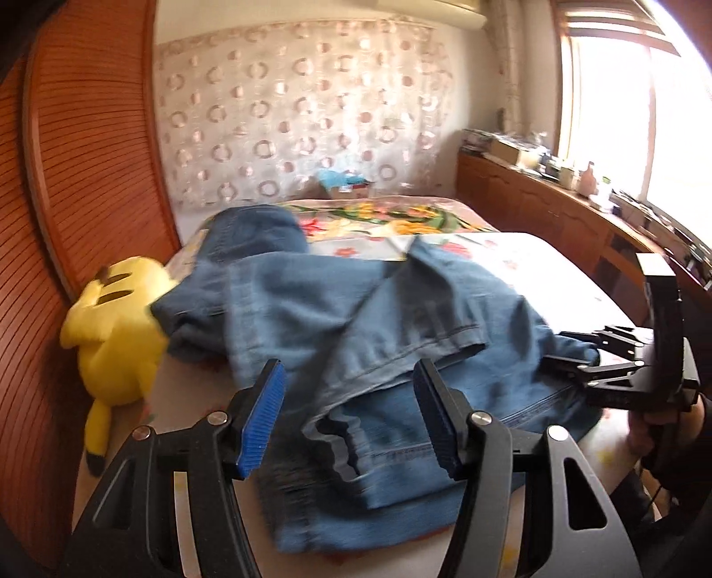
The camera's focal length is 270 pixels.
larger camera distance point <372, 361> or point <386, 232>:
point <386, 232>
larger camera distance point <567, 170> or point <182, 155>:
point <182, 155>
larger camera distance point <332, 210> or point <304, 104>:
point <304, 104>
range to point <171, 132>:
1.40 m
